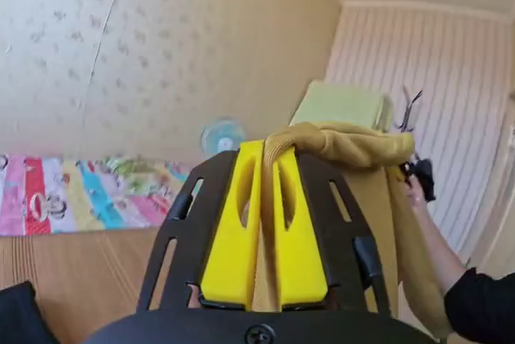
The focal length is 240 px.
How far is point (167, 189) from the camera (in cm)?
158.0
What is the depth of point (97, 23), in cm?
133.3
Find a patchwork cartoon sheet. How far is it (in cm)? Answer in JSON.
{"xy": [91, 207], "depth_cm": 103.4}
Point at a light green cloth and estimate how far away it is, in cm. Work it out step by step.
Pixel: (323, 100)
Endpoints: (300, 103), (390, 108)
Apparent size = √((390 − 300)² + (108 − 103)²) = 90 px
Physical size ≈ 116.6 cm
Distance from the camera = focal length × physical size / apparent size = 240 × 116.6 / 90 = 310.9 cm
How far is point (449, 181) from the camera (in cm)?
241.4
